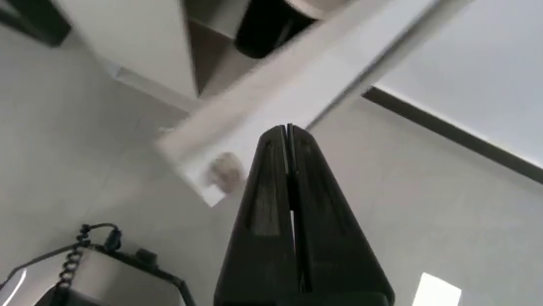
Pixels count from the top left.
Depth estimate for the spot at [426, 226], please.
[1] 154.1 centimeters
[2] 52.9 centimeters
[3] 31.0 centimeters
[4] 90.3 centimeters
[4] 90.3 centimeters
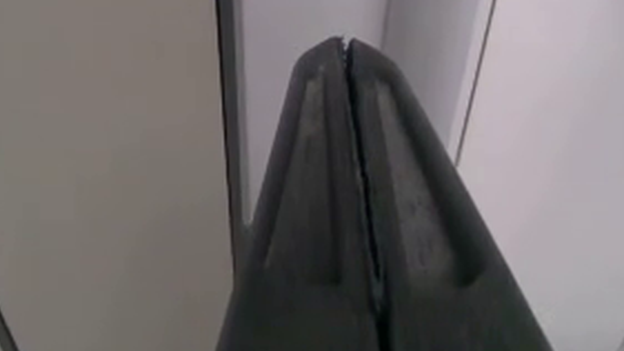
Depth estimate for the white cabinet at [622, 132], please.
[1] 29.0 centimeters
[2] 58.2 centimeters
[2] 58.2 centimeters
